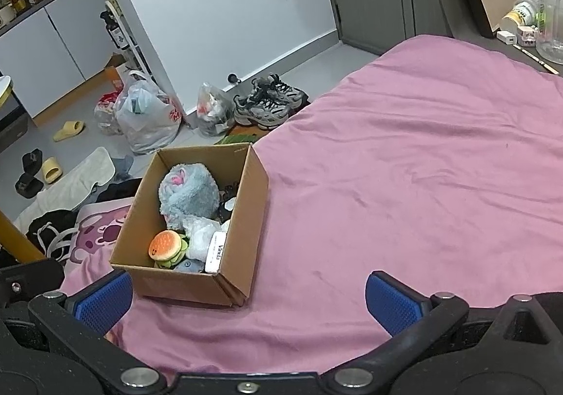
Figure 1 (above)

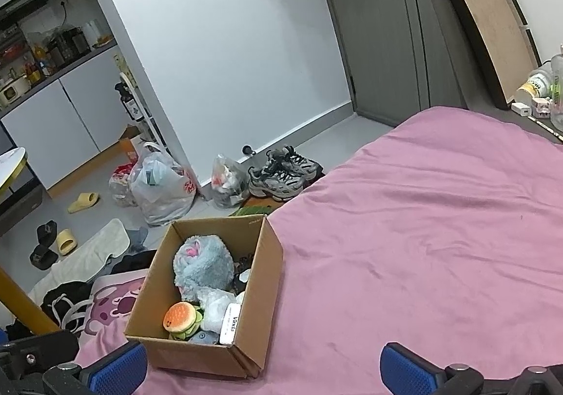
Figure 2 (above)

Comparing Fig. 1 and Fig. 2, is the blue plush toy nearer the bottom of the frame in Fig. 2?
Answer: yes
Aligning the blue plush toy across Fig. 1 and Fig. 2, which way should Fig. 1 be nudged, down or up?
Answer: down
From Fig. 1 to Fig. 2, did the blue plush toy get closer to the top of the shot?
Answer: no
